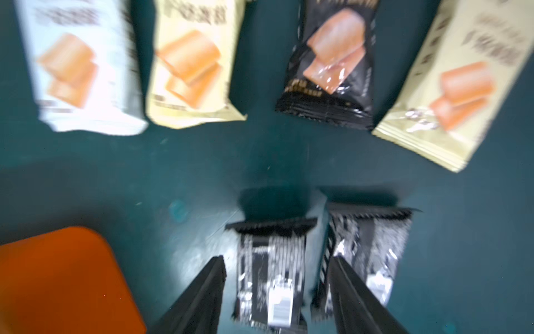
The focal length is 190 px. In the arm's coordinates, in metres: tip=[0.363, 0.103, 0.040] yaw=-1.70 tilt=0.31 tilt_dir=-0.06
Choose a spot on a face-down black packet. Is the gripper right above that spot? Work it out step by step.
Face-down black packet: pixel (271, 266)
Spot straight below the gripper: (270, 254)
Offset right in the image ≈ 0.001 m
Offset up in the image ≈ -0.008 m
Image right, in the arm's axes = (cos(yaw), sin(yaw)) = (cos(-1.70), sin(-1.70)) = (-0.129, -0.992)
Image up, in the arm's axes = (-sin(yaw), cos(yaw)) = (0.992, -0.129)
Move = offset right × image right + offset up × image up = 0.001 × (-0.129, -0.992) + (-0.008) × (0.992, -0.129) = (-0.008, 0.000) m
Target = tip + move = (0.363, 0.103) + (-0.008, 0.000) = (0.355, 0.103) m
Length of the move = √((-0.008)² + 0.000²) = 0.008 m
Lined up (within 0.02 m)? 0.008 < 0.02, so yes
